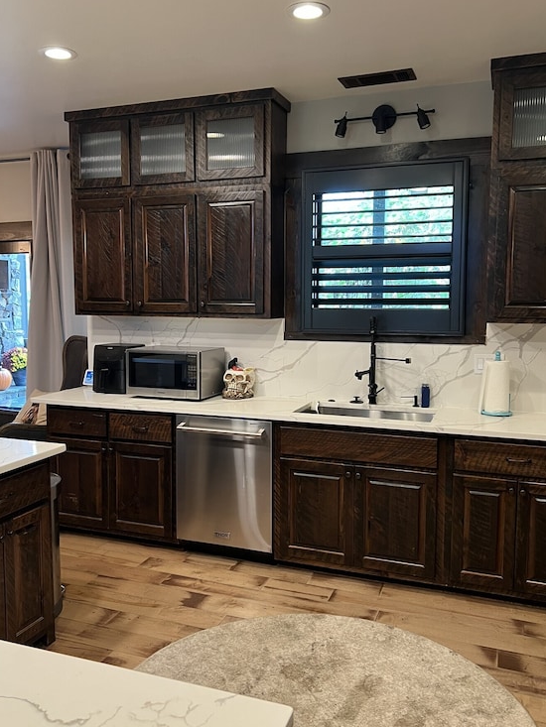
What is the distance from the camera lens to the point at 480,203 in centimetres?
369

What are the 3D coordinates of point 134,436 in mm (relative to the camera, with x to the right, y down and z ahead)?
(-848, 449, 3996)

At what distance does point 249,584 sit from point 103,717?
2729 mm

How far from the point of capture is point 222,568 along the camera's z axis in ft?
12.4

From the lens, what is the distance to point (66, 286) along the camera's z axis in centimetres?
536

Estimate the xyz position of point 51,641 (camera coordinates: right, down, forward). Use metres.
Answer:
(-0.97, 1.21, 2.86)

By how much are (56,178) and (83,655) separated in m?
3.85

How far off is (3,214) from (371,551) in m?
4.26

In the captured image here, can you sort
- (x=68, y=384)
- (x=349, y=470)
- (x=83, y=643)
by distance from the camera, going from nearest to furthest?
(x=83, y=643) < (x=349, y=470) < (x=68, y=384)

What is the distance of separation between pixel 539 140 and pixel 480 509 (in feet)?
6.16

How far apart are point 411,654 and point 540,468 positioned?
4.59 feet

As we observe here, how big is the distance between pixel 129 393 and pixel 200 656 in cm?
227

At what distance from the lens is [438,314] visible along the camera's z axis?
3822 mm

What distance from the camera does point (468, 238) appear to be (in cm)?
372

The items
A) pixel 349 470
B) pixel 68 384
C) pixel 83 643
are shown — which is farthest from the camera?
pixel 68 384

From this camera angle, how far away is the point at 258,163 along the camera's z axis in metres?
3.86

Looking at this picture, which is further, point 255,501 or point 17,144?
point 17,144

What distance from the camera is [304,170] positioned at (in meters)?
4.05

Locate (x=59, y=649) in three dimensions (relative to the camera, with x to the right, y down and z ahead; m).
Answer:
(-0.93, 1.25, 2.85)

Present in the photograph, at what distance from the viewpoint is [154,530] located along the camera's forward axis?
159 inches

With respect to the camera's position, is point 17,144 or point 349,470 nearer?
point 349,470

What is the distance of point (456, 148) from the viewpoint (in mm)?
3713

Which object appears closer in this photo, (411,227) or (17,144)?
(411,227)
